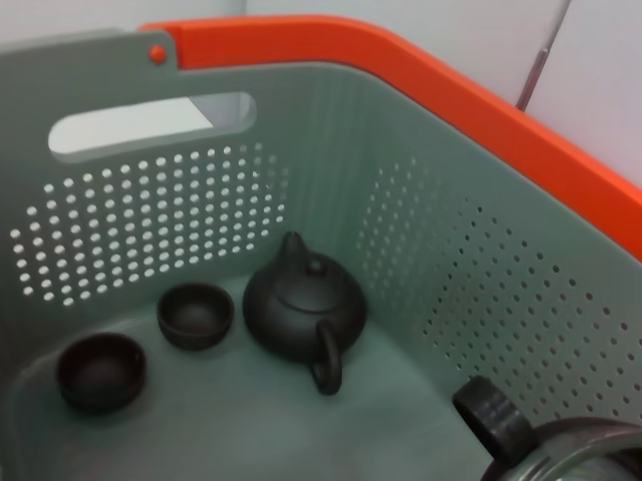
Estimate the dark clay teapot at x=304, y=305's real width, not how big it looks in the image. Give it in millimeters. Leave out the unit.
80
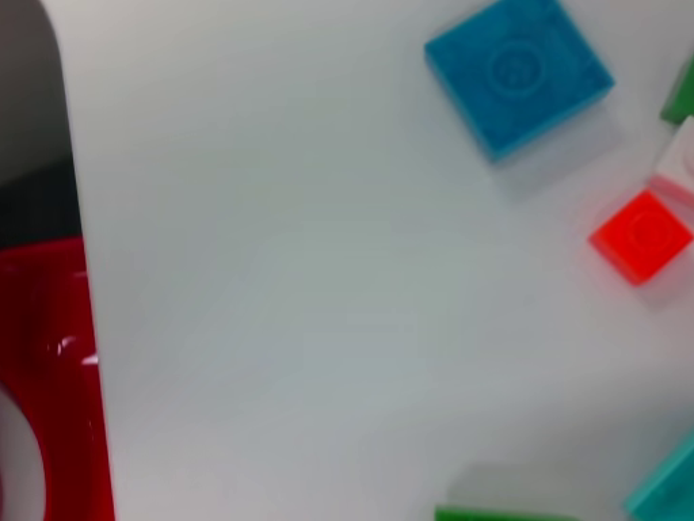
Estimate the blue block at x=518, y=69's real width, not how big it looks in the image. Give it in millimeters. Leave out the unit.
32
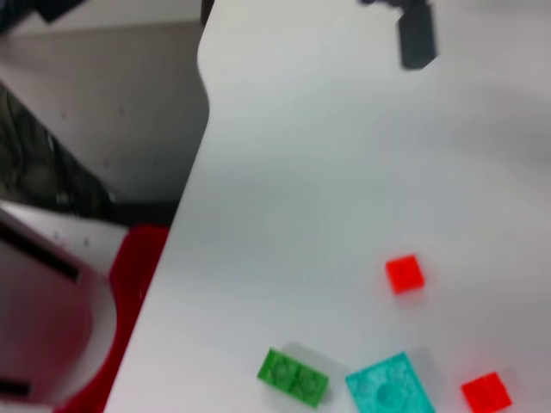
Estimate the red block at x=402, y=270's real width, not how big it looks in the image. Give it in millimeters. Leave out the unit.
16
